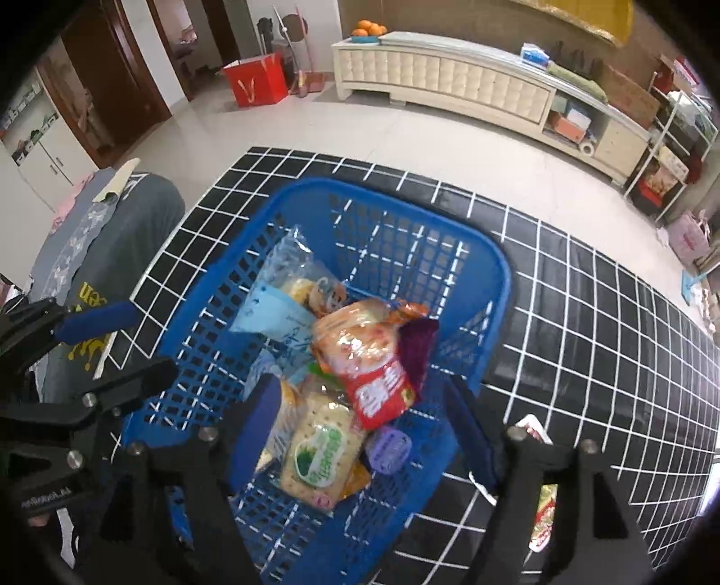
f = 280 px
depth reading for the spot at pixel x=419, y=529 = 19 cm
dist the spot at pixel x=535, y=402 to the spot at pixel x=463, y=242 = 19 cm
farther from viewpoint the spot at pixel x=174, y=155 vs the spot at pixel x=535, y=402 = the spot at pixel x=174, y=155
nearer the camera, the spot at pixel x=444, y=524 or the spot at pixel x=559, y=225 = the spot at pixel x=444, y=524
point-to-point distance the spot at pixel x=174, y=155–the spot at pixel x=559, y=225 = 221 cm
